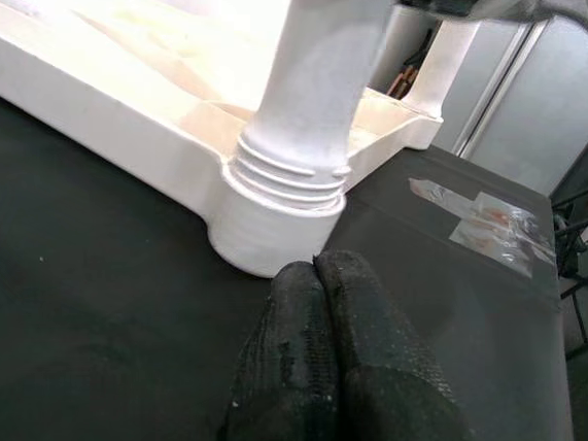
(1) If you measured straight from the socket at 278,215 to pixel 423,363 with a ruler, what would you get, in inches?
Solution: 4.4
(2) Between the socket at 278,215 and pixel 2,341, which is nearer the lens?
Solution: pixel 2,341
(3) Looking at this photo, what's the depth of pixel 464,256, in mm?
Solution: 297
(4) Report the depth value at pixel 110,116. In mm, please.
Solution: 203
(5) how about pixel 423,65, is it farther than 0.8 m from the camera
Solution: No
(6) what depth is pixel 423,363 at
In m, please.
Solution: 0.062
